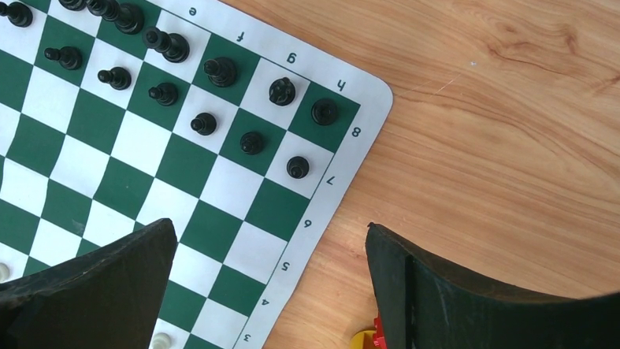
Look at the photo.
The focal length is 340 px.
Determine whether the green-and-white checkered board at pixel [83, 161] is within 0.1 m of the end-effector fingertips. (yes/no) no
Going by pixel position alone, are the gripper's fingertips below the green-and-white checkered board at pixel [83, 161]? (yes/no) yes
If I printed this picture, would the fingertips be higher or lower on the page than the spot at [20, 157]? lower
